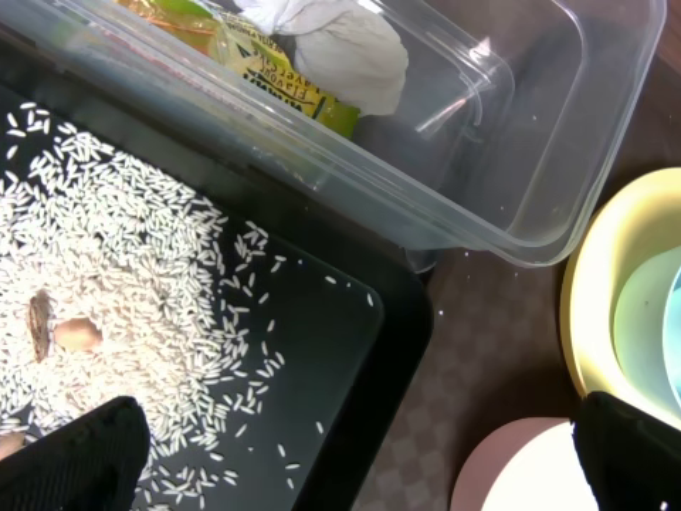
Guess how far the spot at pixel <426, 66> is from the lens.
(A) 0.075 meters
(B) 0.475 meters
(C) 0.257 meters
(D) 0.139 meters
C
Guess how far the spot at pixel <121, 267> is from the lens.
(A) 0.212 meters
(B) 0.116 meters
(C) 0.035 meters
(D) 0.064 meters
A
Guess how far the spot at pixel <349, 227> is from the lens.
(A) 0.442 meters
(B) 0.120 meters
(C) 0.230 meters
C
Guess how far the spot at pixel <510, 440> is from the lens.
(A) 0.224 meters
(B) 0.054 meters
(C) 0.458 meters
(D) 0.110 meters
A
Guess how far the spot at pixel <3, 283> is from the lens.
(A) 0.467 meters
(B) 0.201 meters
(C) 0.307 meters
B
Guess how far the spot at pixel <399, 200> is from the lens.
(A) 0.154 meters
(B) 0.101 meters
A
